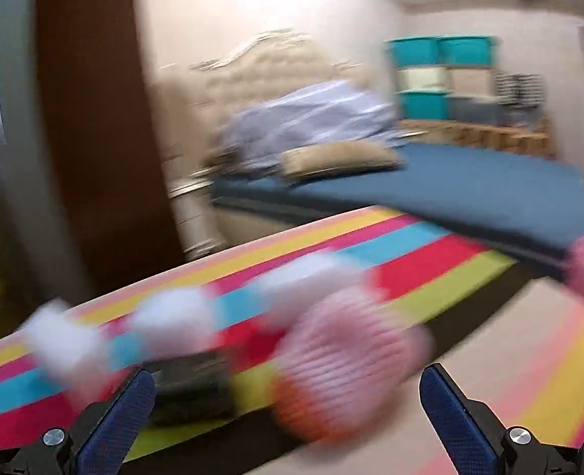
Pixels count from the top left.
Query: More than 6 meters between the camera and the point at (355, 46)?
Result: No
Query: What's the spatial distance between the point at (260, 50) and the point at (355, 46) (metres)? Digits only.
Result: 1.28
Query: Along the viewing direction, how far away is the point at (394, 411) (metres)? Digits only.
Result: 0.19
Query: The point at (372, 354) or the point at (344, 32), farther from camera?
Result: point at (344, 32)
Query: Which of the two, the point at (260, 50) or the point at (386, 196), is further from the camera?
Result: point at (260, 50)
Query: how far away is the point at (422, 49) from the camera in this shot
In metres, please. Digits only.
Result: 2.79
